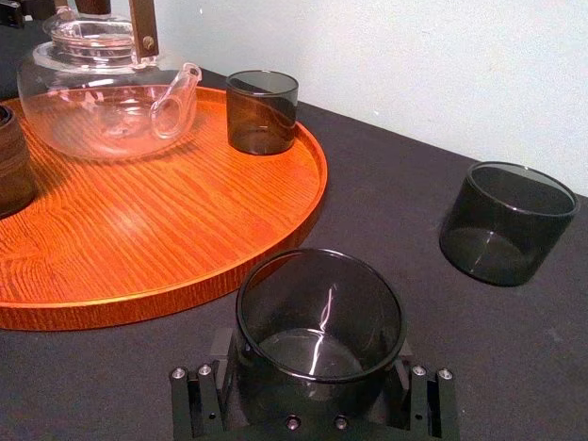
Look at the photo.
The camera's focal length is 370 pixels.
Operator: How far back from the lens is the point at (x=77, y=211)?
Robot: 26.2cm
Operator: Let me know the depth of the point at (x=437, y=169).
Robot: 36.8cm
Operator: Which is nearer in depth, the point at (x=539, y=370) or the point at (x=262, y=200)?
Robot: the point at (x=539, y=370)
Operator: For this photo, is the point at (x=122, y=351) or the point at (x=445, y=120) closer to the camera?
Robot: the point at (x=122, y=351)
